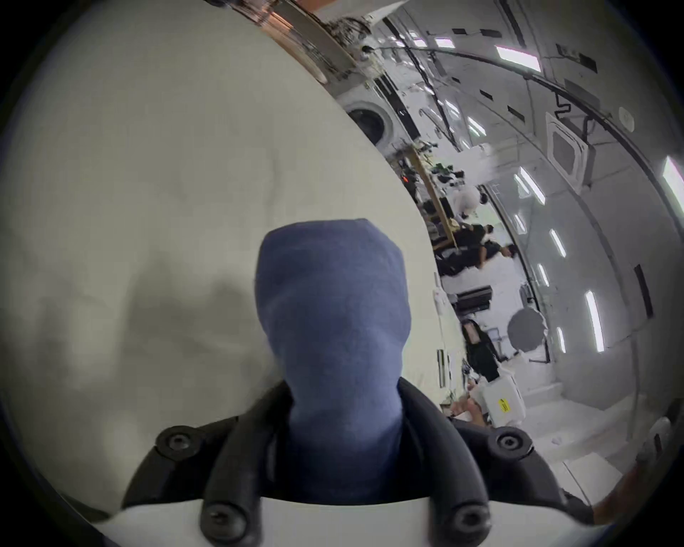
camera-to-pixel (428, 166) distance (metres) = 5.420
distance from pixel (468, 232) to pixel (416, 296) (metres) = 3.602
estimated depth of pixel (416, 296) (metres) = 0.654
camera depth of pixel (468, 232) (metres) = 3.383
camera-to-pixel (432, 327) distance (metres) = 0.735
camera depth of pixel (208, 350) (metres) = 0.134
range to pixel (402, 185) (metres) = 1.107
